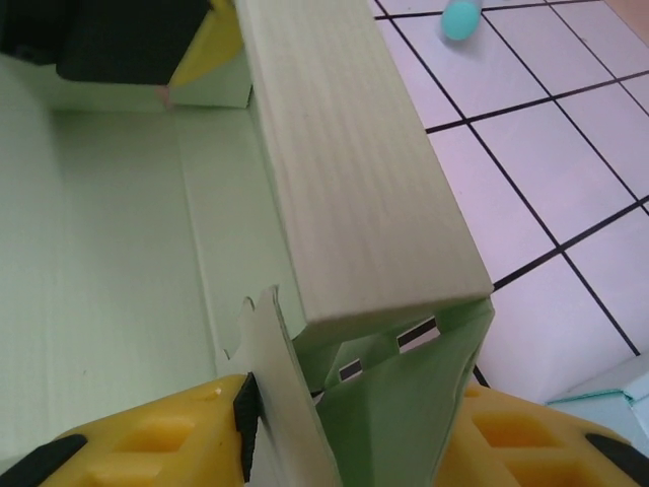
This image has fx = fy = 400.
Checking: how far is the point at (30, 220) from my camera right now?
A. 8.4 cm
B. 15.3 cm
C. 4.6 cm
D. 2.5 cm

B.

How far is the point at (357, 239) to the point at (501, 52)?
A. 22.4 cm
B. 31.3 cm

B.

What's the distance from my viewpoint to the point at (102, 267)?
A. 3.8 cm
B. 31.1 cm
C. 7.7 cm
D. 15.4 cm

D.

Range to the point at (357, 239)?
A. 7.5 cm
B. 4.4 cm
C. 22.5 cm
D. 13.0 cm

A.

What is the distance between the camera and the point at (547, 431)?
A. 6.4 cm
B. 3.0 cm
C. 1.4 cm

A.

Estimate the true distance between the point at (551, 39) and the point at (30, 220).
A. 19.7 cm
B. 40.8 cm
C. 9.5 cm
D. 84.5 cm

B.

